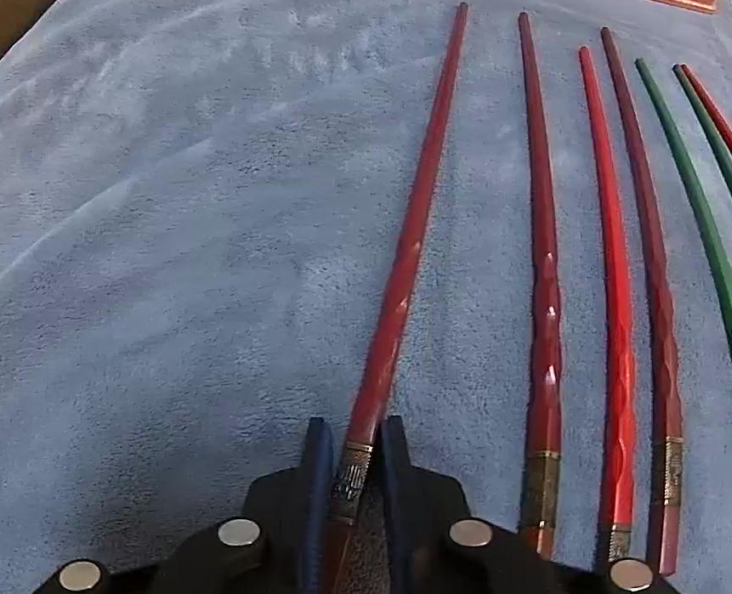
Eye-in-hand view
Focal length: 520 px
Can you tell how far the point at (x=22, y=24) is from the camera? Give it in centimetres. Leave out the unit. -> 25.0
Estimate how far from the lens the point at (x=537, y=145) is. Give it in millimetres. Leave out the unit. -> 176
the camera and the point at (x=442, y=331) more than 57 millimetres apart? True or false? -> true
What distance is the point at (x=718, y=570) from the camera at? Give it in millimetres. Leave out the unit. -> 113
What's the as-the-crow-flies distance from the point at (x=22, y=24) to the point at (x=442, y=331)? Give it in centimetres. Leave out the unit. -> 32.3
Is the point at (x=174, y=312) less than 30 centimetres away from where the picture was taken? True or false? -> true
